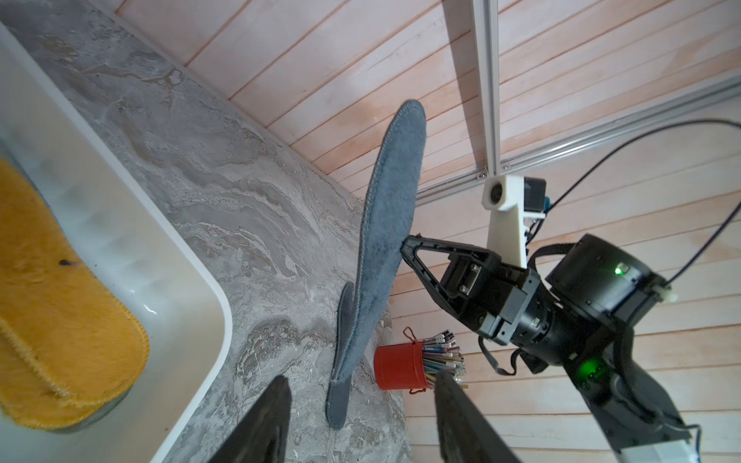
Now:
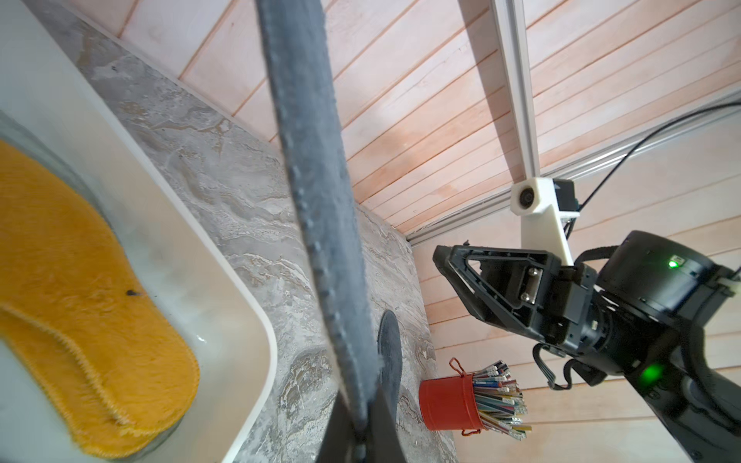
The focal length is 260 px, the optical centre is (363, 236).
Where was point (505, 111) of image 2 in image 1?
[473, 95]
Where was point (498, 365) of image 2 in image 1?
[445, 333]
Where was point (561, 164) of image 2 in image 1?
[520, 152]
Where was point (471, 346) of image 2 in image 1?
[425, 316]
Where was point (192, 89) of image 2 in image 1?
[133, 28]
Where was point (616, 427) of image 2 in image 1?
[536, 383]
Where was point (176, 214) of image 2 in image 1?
[116, 179]
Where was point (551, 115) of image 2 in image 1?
[515, 104]
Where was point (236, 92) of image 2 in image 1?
[189, 39]
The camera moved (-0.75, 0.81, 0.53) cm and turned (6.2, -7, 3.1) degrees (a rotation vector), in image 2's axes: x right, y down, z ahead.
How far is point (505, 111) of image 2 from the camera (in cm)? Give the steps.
Match in image 1: (473, 95)
Lens distortion: small, but non-square pixels can throw off triangulation
Depth by eye: about 50.4 cm
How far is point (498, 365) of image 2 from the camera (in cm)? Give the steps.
Match in image 1: (445, 333)
Lens distortion: small, but non-square pixels can throw off triangulation
Depth by eye: about 49.9 cm
